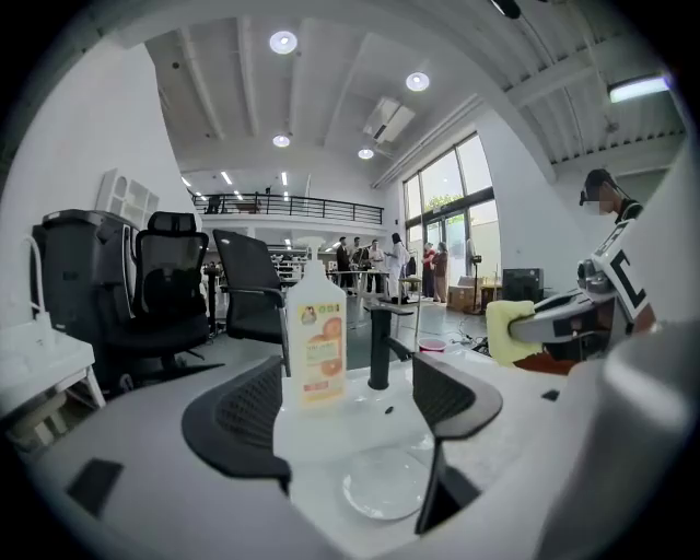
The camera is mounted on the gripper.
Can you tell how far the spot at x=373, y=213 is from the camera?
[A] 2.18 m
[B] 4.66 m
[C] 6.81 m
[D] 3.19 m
[C]
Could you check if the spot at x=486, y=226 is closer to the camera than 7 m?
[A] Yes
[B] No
[A]
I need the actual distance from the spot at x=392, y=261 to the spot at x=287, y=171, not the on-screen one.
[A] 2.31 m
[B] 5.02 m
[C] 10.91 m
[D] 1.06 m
[B]
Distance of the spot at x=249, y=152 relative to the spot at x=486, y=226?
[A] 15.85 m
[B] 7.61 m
[B]
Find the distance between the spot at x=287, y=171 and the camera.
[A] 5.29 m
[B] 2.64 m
[A]
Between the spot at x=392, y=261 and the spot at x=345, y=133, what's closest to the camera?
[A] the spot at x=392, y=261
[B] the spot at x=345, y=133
[A]
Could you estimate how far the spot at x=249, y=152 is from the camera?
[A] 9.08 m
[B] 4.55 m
[B]
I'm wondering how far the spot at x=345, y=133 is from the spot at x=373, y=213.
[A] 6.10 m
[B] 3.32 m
[B]
